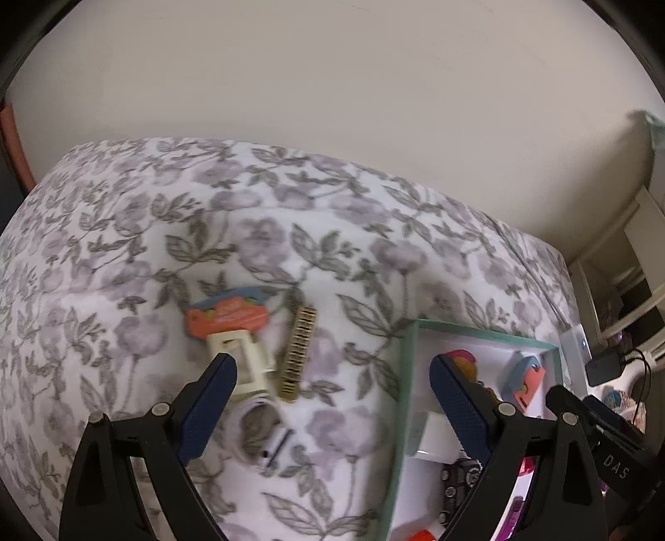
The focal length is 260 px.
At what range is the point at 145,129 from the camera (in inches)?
13.70

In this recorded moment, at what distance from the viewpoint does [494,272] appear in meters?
0.303

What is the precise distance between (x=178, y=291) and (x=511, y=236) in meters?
0.491

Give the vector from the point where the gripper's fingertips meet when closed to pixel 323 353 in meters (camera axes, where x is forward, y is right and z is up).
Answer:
(0.088, -0.007, -0.024)

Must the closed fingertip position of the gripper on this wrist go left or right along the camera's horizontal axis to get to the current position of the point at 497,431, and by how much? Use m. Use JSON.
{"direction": "right", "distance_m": 0.052}

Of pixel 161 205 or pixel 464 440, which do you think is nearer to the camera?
pixel 464 440

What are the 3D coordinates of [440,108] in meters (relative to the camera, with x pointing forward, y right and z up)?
(0.275, 0.156, 0.252)

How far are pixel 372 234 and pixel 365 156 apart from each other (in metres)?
0.156

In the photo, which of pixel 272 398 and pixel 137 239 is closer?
pixel 272 398

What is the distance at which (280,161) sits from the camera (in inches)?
13.53

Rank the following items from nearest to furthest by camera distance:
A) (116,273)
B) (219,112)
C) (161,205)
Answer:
1. (116,273)
2. (161,205)
3. (219,112)

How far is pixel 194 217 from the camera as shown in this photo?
0.270m

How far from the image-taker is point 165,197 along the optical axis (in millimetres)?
280

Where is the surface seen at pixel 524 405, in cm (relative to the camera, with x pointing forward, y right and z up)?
(19.2, 20.5, -12.7)

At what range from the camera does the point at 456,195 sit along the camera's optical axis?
1.235 feet

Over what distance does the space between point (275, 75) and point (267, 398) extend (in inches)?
16.11

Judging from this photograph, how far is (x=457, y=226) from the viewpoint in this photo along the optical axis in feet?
1.105

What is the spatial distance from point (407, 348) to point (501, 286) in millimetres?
191

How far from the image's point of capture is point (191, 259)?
0.242m

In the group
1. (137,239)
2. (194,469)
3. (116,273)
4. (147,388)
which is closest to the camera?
(194,469)

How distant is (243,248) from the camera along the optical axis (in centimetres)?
25.8

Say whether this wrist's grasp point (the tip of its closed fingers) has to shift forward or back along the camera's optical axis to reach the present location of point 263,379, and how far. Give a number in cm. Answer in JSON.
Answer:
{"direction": "forward", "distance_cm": 5.1}

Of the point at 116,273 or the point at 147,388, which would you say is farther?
the point at 116,273

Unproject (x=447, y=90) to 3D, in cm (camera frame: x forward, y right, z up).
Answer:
(25.0, 16.2, 27.2)

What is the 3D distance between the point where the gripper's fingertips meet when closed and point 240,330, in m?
0.095

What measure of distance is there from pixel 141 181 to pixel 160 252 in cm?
17.0
